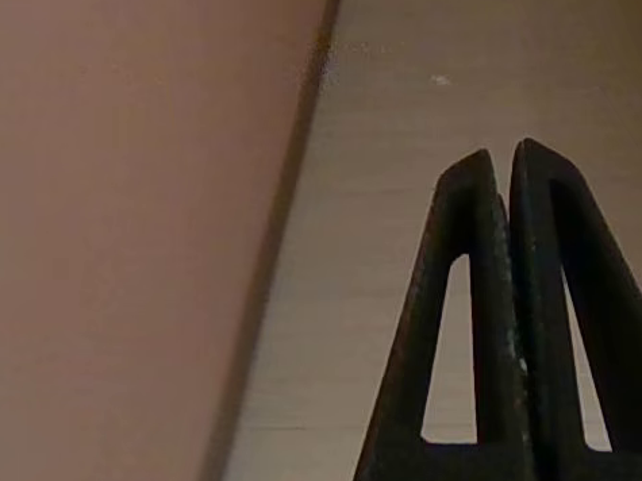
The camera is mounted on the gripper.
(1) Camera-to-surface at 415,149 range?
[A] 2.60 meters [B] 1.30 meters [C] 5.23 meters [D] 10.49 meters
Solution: [B]
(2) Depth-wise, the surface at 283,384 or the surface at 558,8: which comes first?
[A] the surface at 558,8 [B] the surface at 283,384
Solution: [B]
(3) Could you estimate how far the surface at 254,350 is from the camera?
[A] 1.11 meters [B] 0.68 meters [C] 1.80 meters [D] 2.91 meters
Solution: [A]
